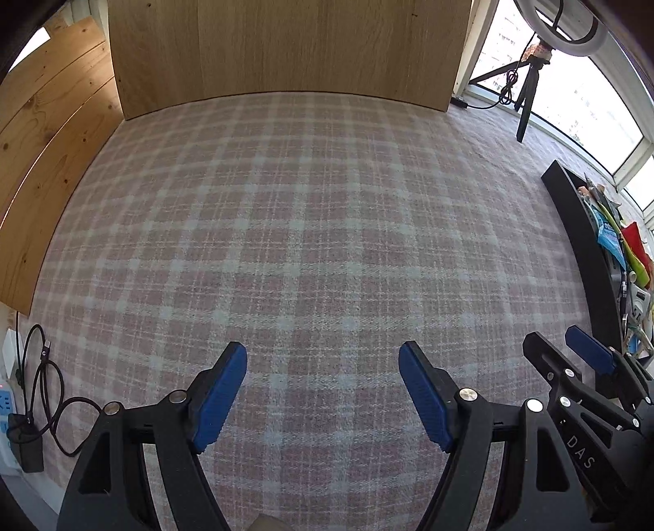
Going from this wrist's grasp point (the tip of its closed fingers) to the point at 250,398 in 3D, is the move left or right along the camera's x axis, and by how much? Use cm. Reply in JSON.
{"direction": "left", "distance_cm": 4.9}

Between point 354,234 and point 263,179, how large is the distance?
106 mm

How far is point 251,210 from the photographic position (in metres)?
0.212

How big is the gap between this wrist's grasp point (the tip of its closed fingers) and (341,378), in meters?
0.048

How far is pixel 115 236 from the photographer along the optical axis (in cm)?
19.5

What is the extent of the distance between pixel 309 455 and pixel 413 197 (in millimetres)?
241

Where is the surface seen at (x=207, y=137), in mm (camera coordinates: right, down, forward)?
(-145, -174, 255)

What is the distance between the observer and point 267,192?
22.0 cm

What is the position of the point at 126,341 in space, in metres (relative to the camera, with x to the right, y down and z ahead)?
(-0.164, 0.053, 0.158)

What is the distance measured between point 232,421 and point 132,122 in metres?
0.480

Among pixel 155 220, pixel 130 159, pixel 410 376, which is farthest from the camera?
pixel 130 159

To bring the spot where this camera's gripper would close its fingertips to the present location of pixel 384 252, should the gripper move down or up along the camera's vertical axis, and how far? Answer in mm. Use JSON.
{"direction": "up", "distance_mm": 56}

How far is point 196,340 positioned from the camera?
0.165m

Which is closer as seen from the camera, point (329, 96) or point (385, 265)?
point (385, 265)

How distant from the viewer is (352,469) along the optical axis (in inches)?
5.37

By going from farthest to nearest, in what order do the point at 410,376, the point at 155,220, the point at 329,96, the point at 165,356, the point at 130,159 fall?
1. the point at 329,96
2. the point at 130,159
3. the point at 155,220
4. the point at 165,356
5. the point at 410,376

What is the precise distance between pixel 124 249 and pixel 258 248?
5.65 inches

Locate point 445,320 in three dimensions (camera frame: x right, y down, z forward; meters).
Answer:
(0.098, 0.034, 0.182)

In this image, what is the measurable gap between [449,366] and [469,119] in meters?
0.415

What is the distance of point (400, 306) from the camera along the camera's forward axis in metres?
0.185

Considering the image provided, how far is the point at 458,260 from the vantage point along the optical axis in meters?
0.204

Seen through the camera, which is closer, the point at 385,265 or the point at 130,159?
the point at 385,265

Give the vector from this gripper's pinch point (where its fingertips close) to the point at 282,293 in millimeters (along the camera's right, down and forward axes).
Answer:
(-30, -23, 53)

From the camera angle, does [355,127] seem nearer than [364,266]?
No

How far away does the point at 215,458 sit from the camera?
0.132m

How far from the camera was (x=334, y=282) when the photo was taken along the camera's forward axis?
18.9 cm

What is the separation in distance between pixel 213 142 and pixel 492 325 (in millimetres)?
353
